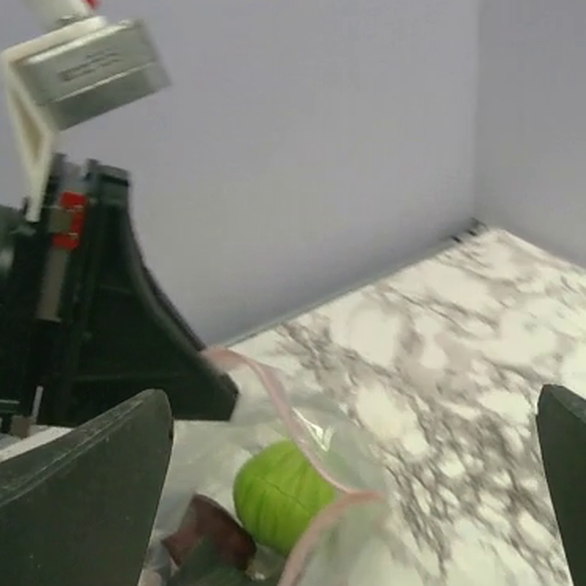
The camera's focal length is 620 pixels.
Operator: Is the grey fish located at 200,578 positioned to the left or right of the gripper in this frame?
Robot: Easy: left.
Operator: what's the forward distance to the grey fish located at 200,578 from the fingertips along the approach axis
Answer in metres.
Robot: It's 0.045 m.
